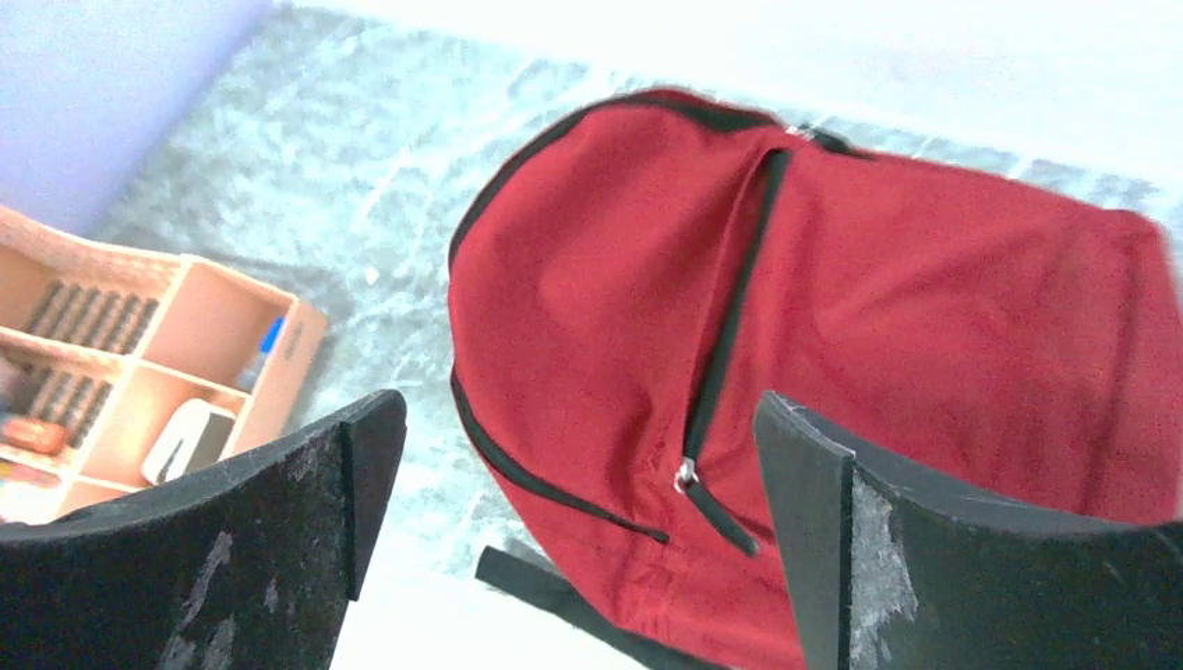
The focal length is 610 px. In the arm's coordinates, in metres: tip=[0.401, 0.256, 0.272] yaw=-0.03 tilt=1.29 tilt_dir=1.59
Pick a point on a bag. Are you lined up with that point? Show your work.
Bag: pixel (696, 243)
Going straight down, the gripper lands at: (662, 521)
Error right in the image ≈ 0.032 m
Error up in the image ≈ 0.172 m
Image right, in the arm's axes = (cos(yaw), sin(yaw)) = (cos(-0.03), sin(-0.03)) = (1.000, -0.030)
Image up, in the arm's axes = (-sin(yaw), cos(yaw)) = (0.030, 1.000)
Move = error right × image right + error up × image up = 0.032 × (1.000, -0.030) + 0.172 × (0.030, 1.000) = (0.037, 0.171) m
Target = tip + move = (0.401, 0.256) + (0.037, 0.171) = (0.438, 0.427) m
Length of the move = √(0.037² + 0.171²) = 0.175 m
Lined up (within 0.02 m)? 0.175 ≥ 0.02, so no
